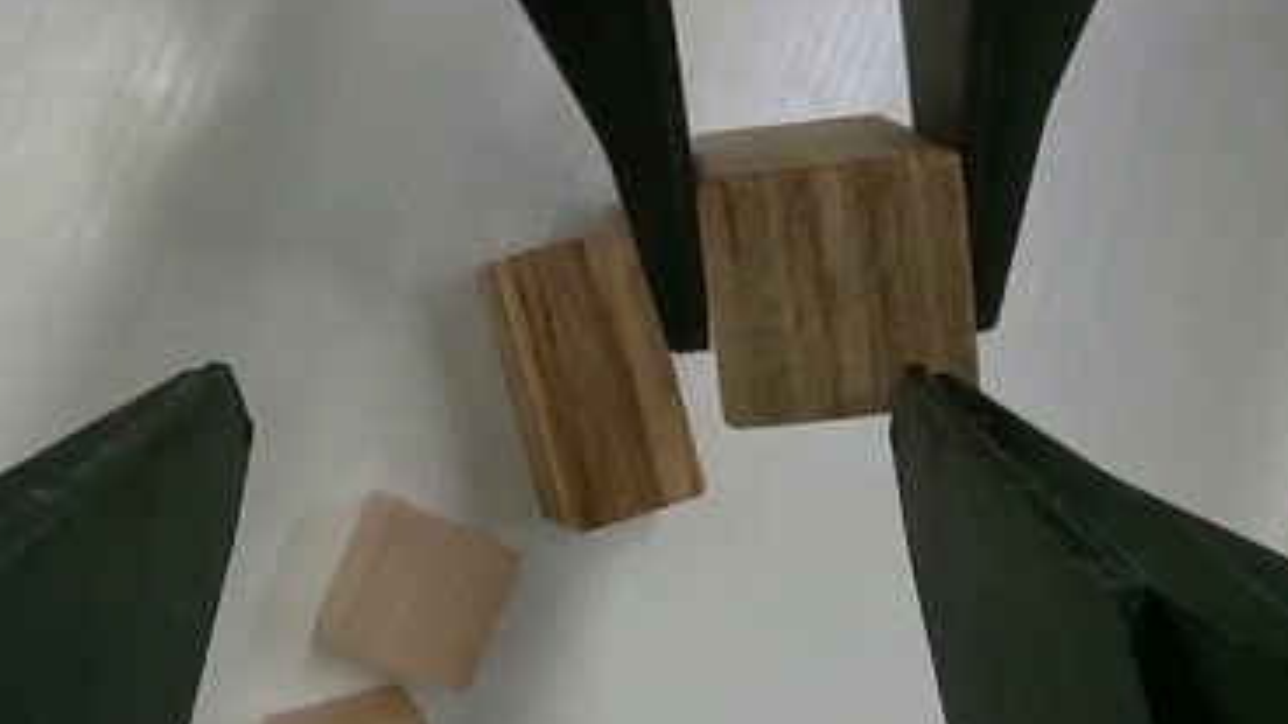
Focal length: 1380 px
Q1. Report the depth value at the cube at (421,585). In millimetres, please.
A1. That's 271 mm.

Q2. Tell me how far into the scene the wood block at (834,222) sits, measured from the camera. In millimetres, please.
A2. I'd say 155 mm.

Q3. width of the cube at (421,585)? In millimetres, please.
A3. Somewhere near 34 mm.

